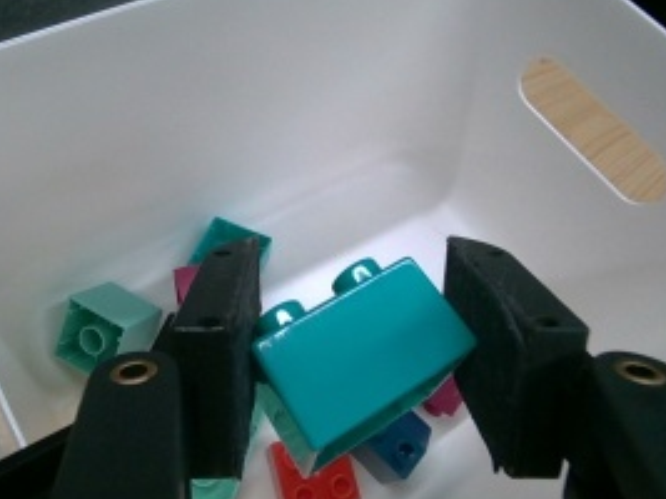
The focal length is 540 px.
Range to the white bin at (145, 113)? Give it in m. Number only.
0.194

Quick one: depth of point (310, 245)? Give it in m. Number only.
0.295

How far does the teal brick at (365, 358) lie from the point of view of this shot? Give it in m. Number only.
0.087

